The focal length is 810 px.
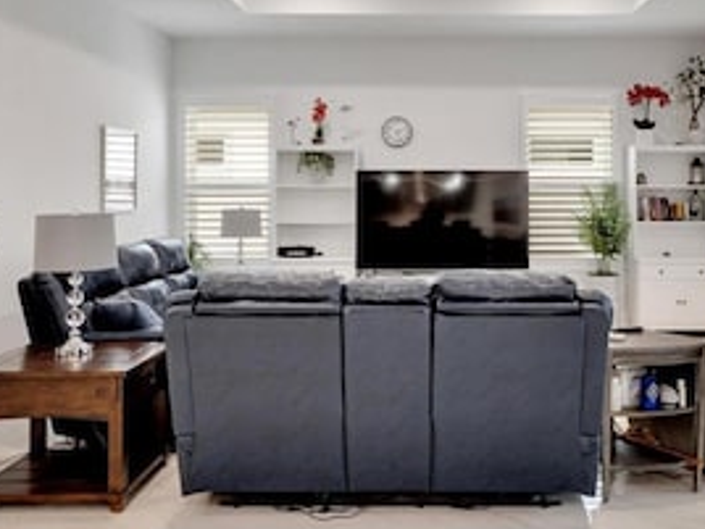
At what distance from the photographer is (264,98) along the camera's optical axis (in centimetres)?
766

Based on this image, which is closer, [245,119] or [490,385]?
[490,385]

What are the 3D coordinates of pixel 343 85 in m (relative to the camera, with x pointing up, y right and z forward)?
(1.71, -0.07, 7.57)

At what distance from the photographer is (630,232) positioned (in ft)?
24.0

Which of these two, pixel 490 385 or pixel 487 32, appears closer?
pixel 490 385

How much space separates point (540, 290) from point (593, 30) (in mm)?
4535

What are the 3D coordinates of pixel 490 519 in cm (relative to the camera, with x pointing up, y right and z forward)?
(-100, 56, 330)

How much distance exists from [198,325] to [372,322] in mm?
676

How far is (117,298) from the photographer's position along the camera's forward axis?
4726mm

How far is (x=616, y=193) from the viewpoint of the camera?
739cm

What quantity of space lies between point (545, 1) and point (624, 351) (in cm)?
396

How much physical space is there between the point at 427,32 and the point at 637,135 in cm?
223

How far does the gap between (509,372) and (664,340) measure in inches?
33.8

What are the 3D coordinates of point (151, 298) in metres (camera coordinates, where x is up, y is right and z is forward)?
(-0.20, -1.28, 5.51)

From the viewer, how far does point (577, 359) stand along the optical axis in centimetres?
320

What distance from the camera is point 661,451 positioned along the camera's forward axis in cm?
372

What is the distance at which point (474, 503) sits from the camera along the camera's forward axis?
136 inches

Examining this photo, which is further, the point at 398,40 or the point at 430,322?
the point at 398,40

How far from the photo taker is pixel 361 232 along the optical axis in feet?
24.2

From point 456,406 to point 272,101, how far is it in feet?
16.3

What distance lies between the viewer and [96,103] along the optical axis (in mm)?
6133
